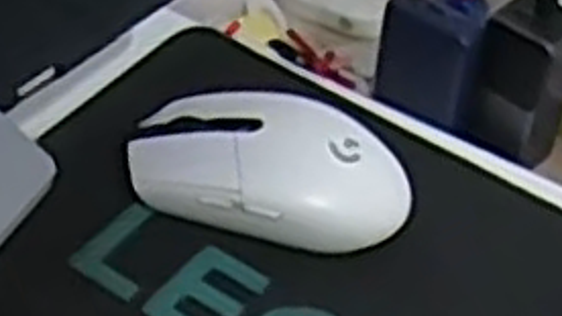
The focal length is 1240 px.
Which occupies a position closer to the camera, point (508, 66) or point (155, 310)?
point (155, 310)

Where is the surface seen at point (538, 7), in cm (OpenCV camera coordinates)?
(17.4, -10.2, 83.3)

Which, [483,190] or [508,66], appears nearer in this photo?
[483,190]

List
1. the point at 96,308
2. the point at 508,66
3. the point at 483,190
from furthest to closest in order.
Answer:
the point at 508,66 > the point at 483,190 > the point at 96,308

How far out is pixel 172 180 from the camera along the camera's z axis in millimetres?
482

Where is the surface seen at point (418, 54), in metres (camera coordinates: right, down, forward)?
(0.094, -0.071, 0.841)

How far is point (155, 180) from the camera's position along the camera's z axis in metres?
0.485

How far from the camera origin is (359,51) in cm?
96.0

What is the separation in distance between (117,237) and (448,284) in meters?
0.130

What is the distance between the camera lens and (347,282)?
478mm

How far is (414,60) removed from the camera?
84.6 cm

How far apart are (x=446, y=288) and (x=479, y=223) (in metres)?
0.039

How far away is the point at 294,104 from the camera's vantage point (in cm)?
49.5

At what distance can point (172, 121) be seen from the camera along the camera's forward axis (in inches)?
19.73

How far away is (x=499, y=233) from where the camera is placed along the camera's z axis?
0.501 meters

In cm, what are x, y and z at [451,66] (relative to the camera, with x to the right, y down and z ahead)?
(11.3, -6.1, 82.5)

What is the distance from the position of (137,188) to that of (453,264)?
12.7 centimetres

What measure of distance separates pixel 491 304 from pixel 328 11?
550mm

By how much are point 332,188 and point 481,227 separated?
7.0 cm

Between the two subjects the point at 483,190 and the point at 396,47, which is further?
the point at 396,47

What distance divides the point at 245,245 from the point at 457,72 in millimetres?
375

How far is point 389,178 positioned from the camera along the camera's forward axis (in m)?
0.487

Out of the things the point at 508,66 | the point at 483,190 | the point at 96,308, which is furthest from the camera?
the point at 508,66
